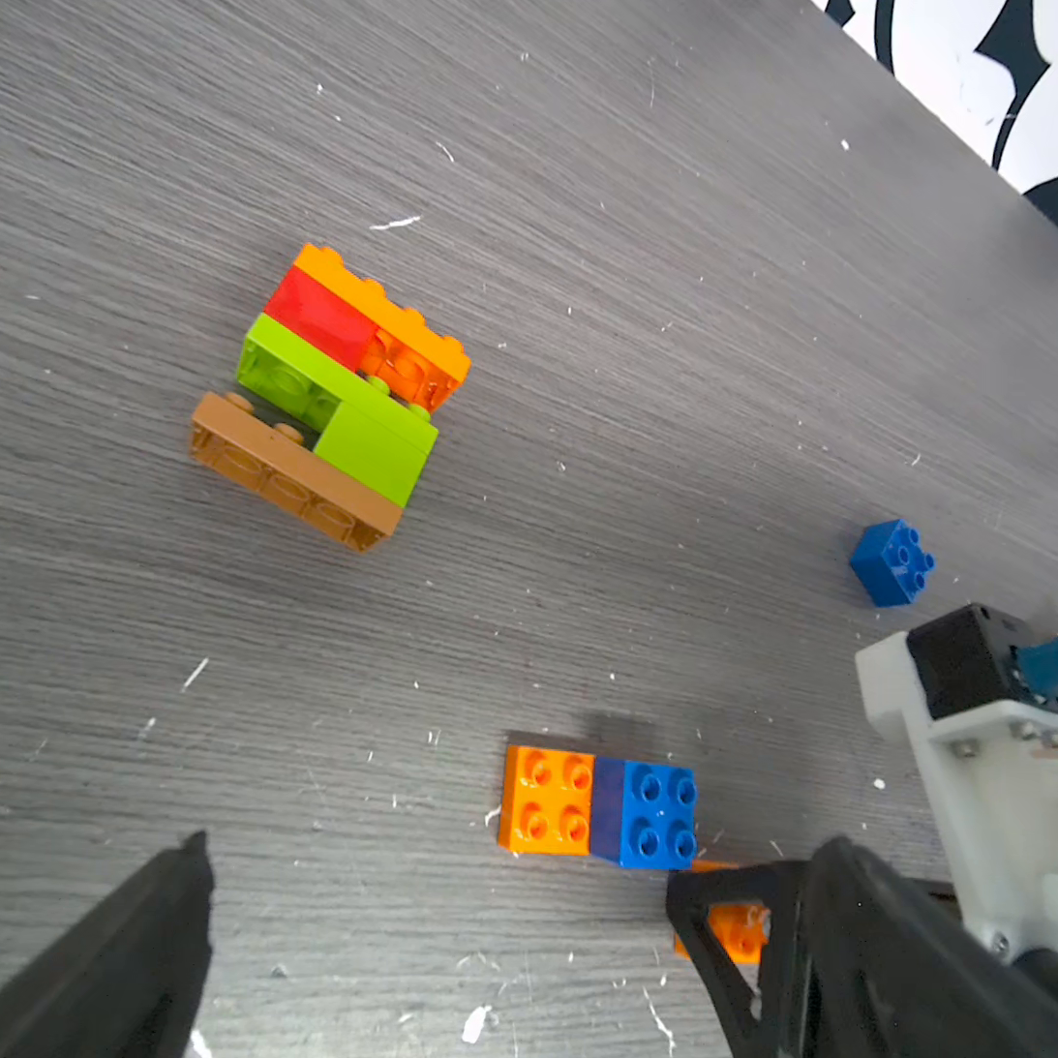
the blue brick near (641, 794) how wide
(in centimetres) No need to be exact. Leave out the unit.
4
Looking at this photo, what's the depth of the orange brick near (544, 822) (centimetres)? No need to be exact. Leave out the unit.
22
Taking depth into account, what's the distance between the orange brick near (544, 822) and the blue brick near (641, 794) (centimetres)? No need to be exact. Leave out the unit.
3
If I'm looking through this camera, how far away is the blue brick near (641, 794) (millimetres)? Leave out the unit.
220
